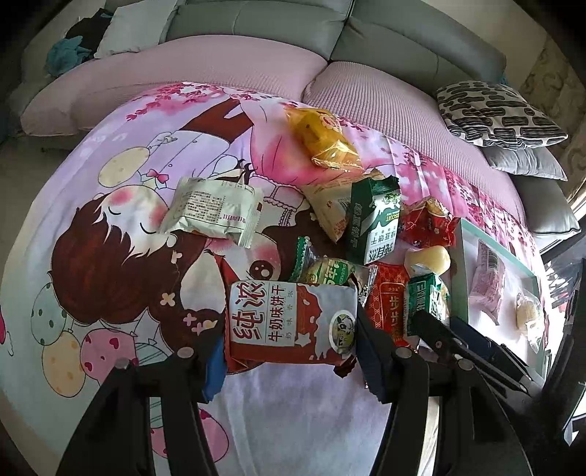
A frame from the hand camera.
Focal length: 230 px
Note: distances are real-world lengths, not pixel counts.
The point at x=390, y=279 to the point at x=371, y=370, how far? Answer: Roughly 0.132 m.
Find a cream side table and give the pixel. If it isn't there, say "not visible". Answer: not visible
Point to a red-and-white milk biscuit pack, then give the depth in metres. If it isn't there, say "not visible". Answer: x=293, y=322, 0.098 m
